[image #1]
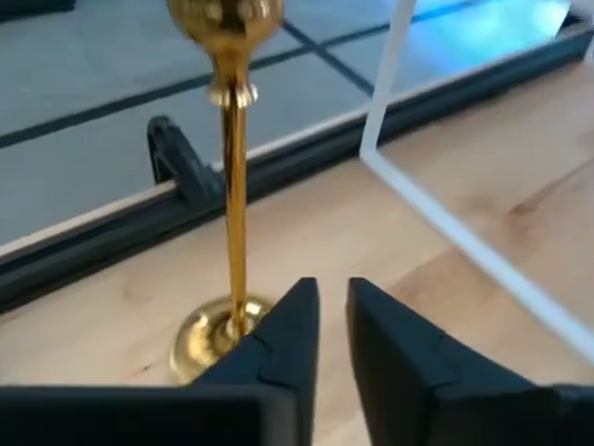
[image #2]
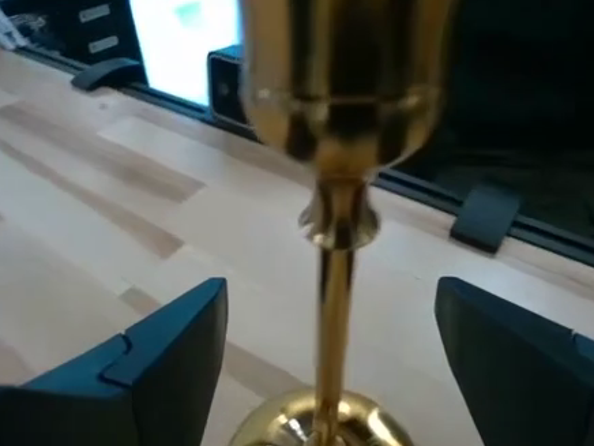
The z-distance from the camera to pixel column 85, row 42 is 63.7 cm.
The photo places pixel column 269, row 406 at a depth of 16.3 cm.
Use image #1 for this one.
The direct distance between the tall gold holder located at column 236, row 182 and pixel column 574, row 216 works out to 27.8 cm.
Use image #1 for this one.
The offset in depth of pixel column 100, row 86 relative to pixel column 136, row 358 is 155.9 cm.
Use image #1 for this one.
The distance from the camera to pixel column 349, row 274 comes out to 26.4 cm.
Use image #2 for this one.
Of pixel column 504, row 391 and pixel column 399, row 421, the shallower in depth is pixel column 504, row 391.
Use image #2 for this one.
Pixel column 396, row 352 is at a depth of 18.8 cm.
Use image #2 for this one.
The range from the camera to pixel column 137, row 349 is 6.9 cm.
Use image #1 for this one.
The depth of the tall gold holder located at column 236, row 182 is 13.3 cm.
